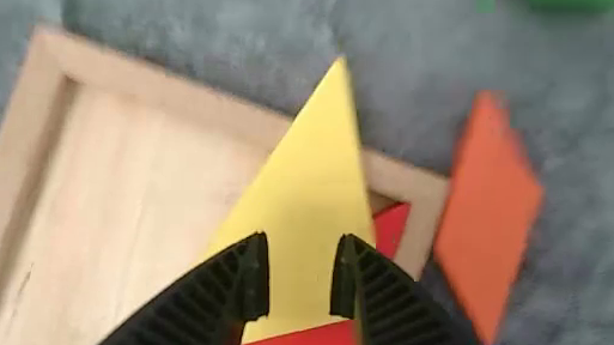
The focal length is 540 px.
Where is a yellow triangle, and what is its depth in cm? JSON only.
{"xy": [304, 180], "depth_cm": 15.3}
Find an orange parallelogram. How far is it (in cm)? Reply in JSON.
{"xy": [488, 215], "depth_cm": 16.2}
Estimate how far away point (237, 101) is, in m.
0.150
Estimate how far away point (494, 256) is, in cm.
16.3
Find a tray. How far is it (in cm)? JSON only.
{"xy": [25, 129], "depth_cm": 14.2}
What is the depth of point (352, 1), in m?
0.158
